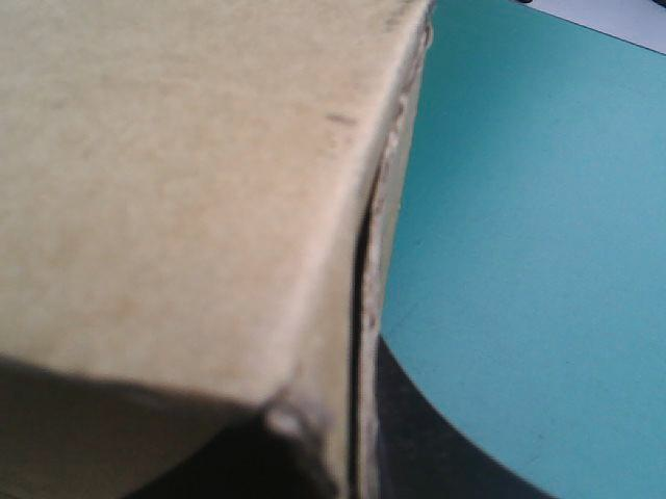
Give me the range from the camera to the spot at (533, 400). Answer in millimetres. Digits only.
239
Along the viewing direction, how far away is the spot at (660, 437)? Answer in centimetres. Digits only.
23.1
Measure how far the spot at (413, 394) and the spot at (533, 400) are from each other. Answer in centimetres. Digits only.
17.8
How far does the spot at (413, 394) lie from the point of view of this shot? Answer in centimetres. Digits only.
8.8
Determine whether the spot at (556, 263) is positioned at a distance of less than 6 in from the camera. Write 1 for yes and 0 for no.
0
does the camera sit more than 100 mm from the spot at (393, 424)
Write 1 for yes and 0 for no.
0
